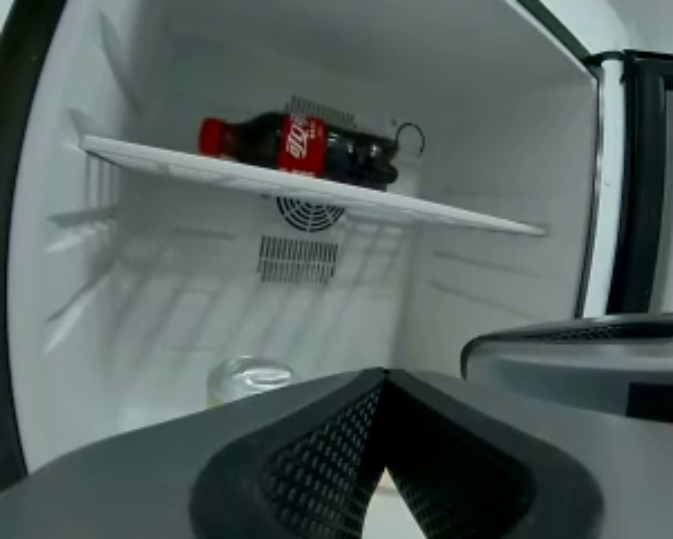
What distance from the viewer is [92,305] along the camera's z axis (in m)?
0.201

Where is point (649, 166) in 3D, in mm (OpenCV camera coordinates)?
(262, -76, 203)

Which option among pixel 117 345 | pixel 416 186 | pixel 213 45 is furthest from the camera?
pixel 416 186

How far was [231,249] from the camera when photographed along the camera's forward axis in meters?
0.336

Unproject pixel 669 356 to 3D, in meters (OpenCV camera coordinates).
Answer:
(0.097, 0.032, 0.074)

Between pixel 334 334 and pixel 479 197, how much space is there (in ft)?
0.768

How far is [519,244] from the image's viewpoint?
31.3 cm

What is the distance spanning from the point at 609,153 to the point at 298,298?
1.144ft

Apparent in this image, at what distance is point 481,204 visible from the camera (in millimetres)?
352

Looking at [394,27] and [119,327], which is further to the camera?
[119,327]

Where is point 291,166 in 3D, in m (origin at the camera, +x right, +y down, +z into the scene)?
(-0.034, -0.074, 0.239)

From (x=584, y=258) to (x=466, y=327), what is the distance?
15.8 cm

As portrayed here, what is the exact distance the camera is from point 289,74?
1.023ft

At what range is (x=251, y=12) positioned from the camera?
0.752 feet

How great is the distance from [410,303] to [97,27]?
0.417 meters

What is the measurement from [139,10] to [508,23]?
0.251 metres

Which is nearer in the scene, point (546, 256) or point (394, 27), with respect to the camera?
point (394, 27)

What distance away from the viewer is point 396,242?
1.379 ft

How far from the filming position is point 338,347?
0.414 m

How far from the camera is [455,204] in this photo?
1.272 ft

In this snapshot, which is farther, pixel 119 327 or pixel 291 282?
pixel 291 282

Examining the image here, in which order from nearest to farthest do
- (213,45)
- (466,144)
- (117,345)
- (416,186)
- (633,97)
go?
(633,97)
(213,45)
(117,345)
(466,144)
(416,186)
